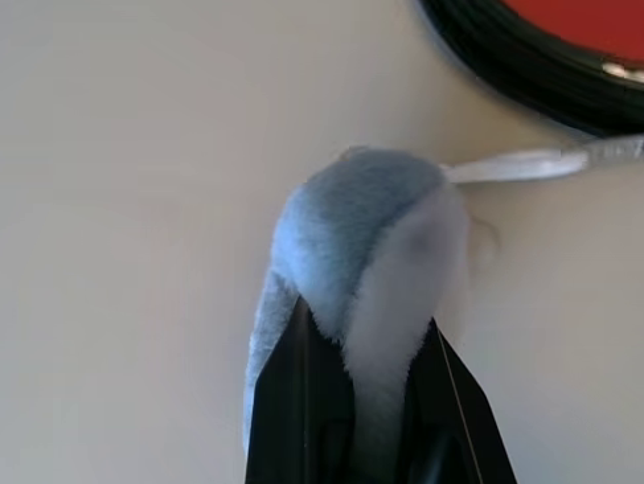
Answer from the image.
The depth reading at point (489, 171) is 16.9 cm.
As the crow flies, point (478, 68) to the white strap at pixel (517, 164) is 3.4 cm.
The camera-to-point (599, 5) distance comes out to 15.9 cm.
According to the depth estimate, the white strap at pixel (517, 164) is 16.7 cm from the camera.
